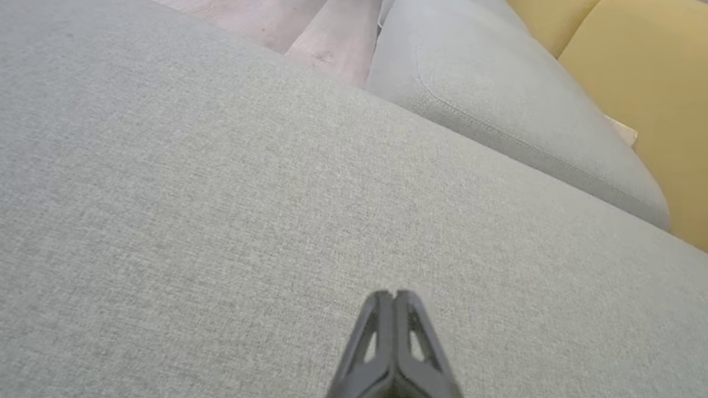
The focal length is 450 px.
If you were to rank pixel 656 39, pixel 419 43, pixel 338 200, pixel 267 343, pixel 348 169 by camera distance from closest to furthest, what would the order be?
pixel 267 343
pixel 338 200
pixel 348 169
pixel 419 43
pixel 656 39

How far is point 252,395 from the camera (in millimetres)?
169

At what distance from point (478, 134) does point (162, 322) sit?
59.5cm

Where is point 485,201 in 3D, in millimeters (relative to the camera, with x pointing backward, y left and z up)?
(-351, -105, -2)

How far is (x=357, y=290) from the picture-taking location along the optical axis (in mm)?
226

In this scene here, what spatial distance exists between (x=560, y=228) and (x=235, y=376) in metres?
0.297

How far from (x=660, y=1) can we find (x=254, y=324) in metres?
1.490

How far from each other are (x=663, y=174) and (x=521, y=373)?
87.2 centimetres

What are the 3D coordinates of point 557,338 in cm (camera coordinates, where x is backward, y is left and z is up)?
(-25.1, -12.3, -8.4)

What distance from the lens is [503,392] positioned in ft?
0.684

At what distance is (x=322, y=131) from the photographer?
0.341 metres

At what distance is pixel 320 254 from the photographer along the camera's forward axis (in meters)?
0.237

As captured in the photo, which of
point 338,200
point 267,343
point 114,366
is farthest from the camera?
point 338,200

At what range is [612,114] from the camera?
3.792ft

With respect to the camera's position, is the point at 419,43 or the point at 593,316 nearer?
the point at 593,316

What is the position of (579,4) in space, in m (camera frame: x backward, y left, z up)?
(-1.638, -0.816, 0.703)

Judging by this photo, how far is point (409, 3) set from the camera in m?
1.311

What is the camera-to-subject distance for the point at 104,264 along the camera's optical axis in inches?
7.47

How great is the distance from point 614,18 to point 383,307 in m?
1.620

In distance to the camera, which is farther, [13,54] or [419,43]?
[419,43]

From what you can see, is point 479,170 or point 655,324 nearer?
point 655,324

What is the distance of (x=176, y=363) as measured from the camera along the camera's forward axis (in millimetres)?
169

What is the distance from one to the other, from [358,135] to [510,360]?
0.206 m
